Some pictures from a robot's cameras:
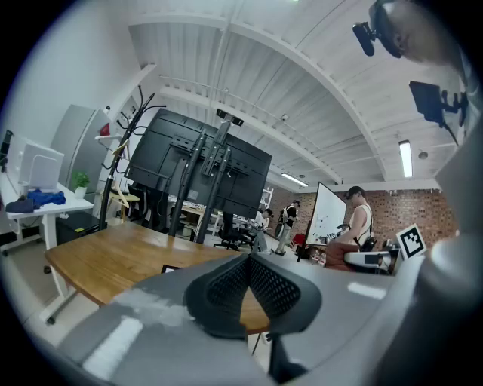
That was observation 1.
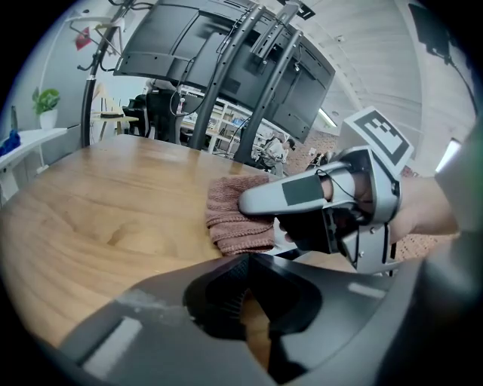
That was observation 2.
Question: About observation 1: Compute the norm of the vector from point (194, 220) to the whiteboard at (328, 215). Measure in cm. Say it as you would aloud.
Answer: three hundred four centimetres

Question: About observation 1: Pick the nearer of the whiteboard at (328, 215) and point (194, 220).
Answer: the whiteboard at (328, 215)

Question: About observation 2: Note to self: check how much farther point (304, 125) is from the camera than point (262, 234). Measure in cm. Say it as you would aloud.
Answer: fifty centimetres

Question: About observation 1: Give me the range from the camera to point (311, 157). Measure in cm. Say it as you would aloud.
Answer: two hundred forty-four centimetres

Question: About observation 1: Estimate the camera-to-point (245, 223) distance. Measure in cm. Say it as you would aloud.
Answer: two hundred ninety-seven centimetres

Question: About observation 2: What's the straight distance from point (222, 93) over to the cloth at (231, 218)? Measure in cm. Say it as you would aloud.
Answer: fifty-six centimetres

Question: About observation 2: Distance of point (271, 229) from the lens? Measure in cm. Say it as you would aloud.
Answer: eleven centimetres

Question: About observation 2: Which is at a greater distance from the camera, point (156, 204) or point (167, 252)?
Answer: point (156, 204)

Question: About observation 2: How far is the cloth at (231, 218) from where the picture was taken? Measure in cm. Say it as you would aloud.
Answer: eleven centimetres

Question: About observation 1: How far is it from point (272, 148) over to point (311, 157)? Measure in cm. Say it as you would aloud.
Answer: one hundred one centimetres

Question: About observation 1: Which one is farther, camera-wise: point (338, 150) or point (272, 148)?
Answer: point (272, 148)

